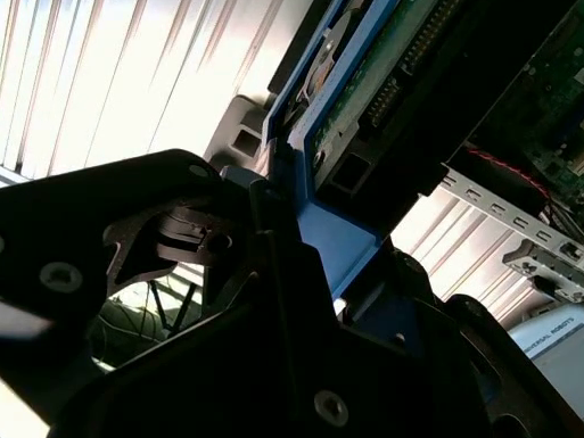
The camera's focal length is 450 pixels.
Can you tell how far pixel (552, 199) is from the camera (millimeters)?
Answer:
481
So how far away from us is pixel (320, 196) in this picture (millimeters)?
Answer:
128
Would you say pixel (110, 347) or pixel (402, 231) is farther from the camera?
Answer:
pixel (110, 347)
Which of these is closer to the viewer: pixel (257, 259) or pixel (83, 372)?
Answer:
pixel (83, 372)
